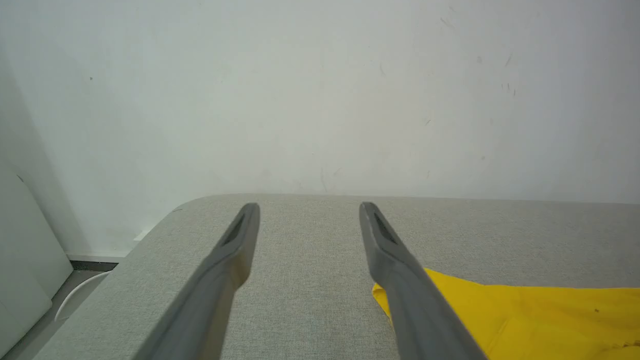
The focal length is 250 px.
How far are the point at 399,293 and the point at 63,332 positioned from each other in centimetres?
36.0

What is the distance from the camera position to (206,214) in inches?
17.20

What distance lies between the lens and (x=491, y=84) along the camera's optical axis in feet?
1.735

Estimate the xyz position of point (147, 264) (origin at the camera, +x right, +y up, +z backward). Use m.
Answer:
(-0.225, -0.111, -0.324)

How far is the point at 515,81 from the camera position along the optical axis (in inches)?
20.56

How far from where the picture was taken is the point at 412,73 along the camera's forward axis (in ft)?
1.705

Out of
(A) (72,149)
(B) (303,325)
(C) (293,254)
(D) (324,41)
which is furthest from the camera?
(A) (72,149)

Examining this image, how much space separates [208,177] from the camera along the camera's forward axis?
2.135 feet

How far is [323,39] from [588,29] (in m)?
0.529

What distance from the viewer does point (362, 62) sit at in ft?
1.670

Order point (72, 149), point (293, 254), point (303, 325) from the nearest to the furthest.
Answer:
point (303, 325), point (293, 254), point (72, 149)

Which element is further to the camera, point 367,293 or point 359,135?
point 359,135

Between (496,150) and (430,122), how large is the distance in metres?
0.189

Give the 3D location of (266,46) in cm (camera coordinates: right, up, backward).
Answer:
(-10.8, 26.9, -49.5)

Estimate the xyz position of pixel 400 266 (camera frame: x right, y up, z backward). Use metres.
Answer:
(0.020, -0.022, -0.065)

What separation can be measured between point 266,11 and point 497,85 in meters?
0.503

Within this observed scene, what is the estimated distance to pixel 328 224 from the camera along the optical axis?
1.283 ft

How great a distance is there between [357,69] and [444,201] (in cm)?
31.3

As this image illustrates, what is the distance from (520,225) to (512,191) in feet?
1.134

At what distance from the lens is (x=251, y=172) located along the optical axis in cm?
64.3

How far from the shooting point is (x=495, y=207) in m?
0.435

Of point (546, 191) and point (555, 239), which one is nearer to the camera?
point (555, 239)

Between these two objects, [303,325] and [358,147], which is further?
[358,147]
